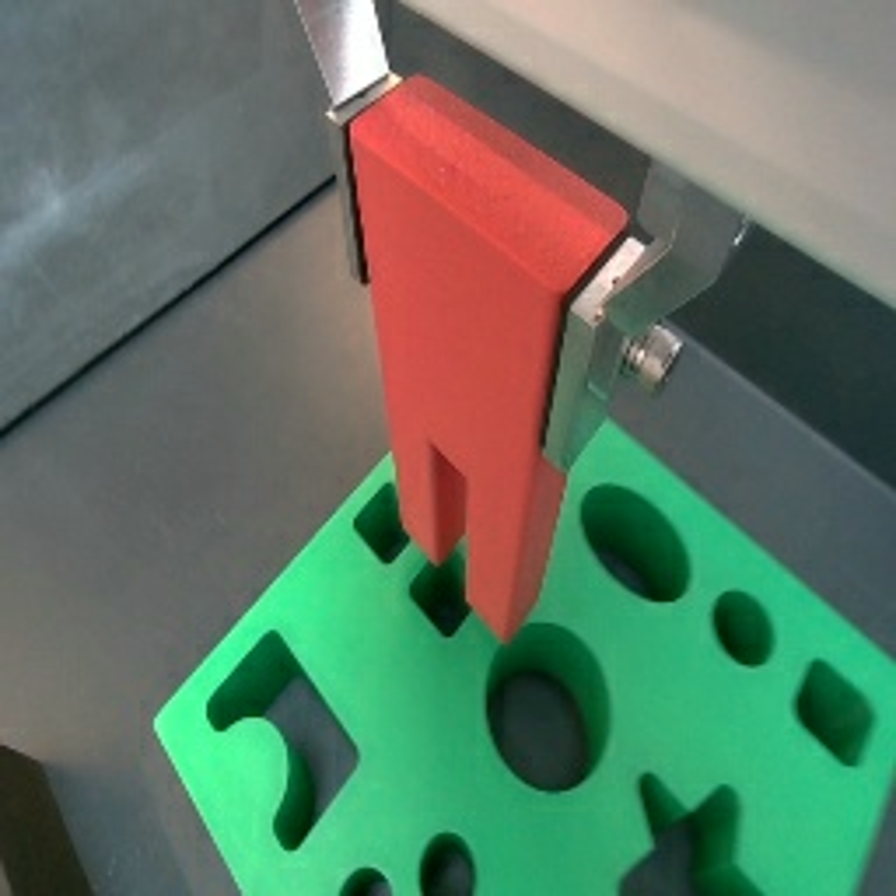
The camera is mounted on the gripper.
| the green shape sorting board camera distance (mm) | 274 |
